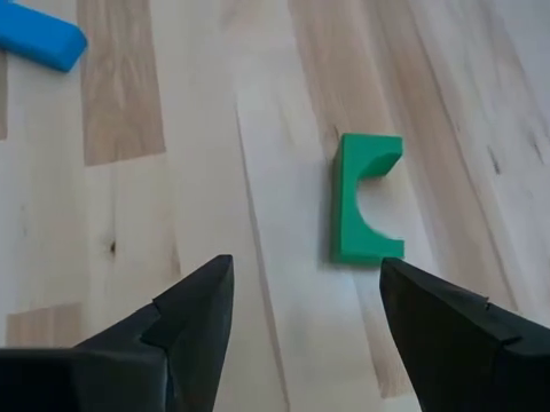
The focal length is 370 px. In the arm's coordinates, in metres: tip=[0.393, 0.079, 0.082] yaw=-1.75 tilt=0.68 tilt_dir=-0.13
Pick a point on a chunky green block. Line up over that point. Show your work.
Chunky green block: pixel (369, 153)
Going straight down, the gripper lands at: (304, 295)
Offset right in the image ≈ 0.031 m
Offset up in the image ≈ 0.064 m
Image right, in the arm's axes = (cos(yaw), sin(yaw)) = (cos(-1.75), sin(-1.75)) = (-0.178, -0.984)
Image up, in the arm's axes = (-sin(yaw), cos(yaw)) = (0.984, -0.178)
Move = offset right · image right + offset up · image up = 0.031 · (-0.178, -0.984) + 0.064 · (0.984, -0.178) = (0.057, -0.042) m
Goal = tip + move = (0.393, 0.079) + (0.057, -0.042) = (0.450, 0.037) m
Length of the move = √(0.057² + (-0.042)²) = 0.071 m
Lined up already (within 0.02 m)? 0.071 ≥ 0.02, so no
